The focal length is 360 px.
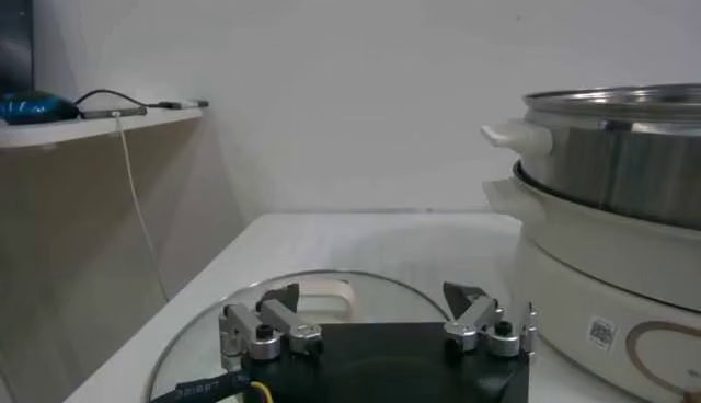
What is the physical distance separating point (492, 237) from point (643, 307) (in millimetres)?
324

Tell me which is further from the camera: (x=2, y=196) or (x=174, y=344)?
(x=2, y=196)

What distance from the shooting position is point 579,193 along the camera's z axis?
267mm

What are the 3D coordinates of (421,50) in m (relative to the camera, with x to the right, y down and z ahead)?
(0.118, -0.263, 0.605)

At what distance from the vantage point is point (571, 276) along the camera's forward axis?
11.26 inches

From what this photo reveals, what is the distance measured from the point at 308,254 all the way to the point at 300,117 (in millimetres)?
270

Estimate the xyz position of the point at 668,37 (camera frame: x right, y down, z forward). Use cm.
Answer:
(47.9, -25.5, 54.1)

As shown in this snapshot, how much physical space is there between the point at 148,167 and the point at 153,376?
55.1 centimetres

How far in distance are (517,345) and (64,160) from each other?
3.138 feet

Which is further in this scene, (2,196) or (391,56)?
(2,196)

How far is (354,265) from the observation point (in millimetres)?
512

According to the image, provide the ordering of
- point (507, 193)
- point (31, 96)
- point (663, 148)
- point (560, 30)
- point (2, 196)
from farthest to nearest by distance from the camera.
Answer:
point (2, 196)
point (560, 30)
point (31, 96)
point (507, 193)
point (663, 148)

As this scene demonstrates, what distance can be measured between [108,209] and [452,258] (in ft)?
2.483

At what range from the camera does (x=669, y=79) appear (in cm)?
55.7

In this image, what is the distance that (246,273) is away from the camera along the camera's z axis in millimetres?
507

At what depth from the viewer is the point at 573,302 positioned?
286 millimetres

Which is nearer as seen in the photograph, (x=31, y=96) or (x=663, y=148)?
(x=663, y=148)

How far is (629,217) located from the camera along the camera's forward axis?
0.778ft

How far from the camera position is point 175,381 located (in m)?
0.318

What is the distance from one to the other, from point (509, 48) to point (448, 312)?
0.444 meters

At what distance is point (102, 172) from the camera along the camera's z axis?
2.561 feet

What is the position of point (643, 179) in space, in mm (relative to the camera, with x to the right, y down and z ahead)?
(189, -18, 230)

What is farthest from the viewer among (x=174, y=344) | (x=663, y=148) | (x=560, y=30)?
(x=560, y=30)
